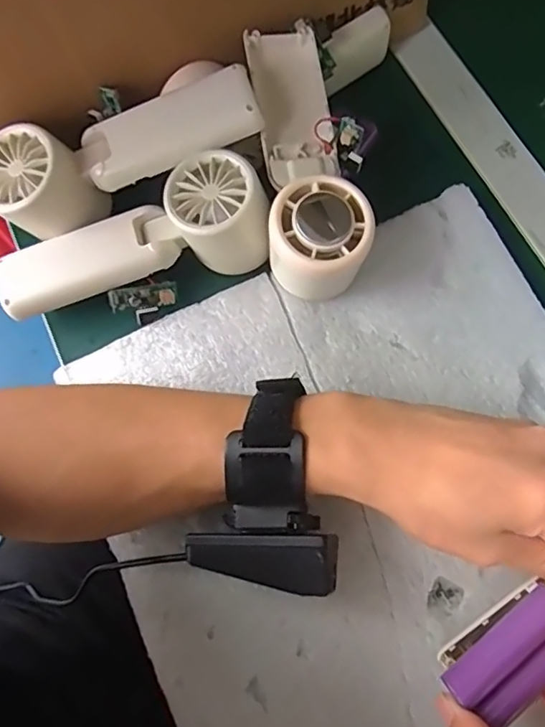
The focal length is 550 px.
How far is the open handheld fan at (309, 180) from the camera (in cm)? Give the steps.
Edge pixels: (299, 29), (331, 298)
Actual size ≈ 16.3 cm
Apparent size = √((331 - 299)² + (298 - 29)²) = 271 px
Distance = focal length · actual size / apparent size = 550 · 16.3 / 271 = 33.1 cm
